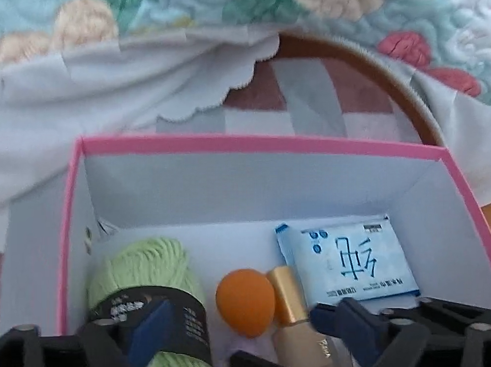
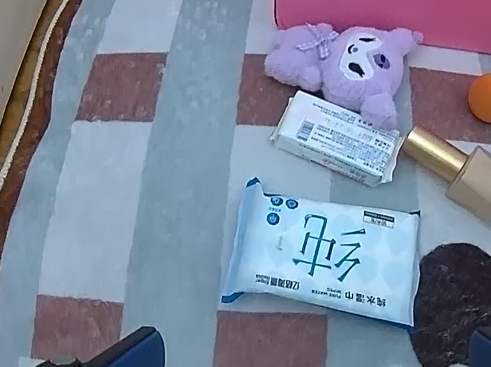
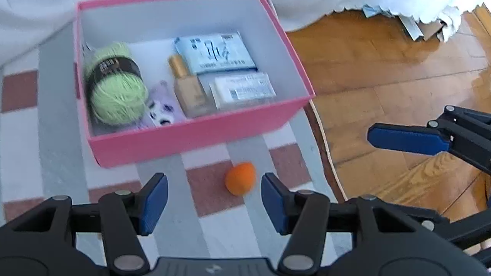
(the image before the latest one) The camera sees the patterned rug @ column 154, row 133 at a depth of 341 mm.
